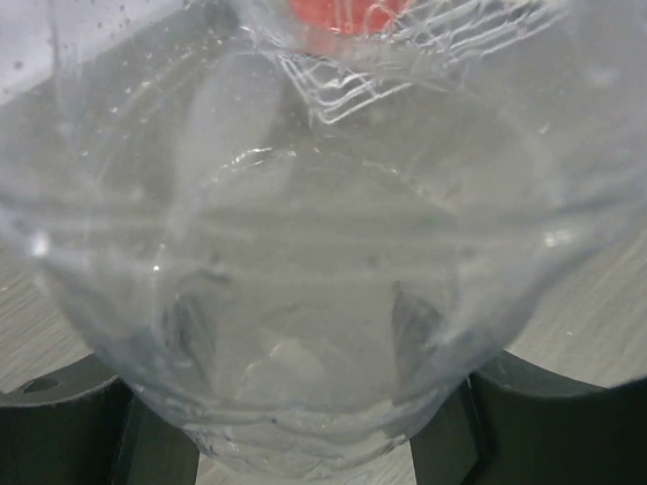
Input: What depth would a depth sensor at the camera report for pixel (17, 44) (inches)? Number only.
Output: 20.7
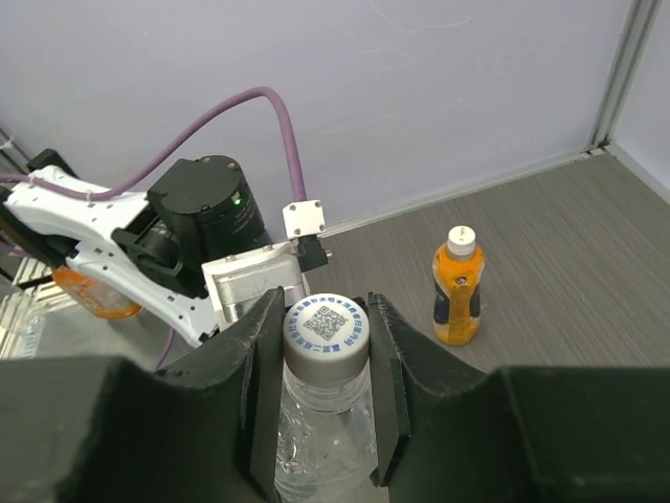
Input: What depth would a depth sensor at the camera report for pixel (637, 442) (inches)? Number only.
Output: 1.2
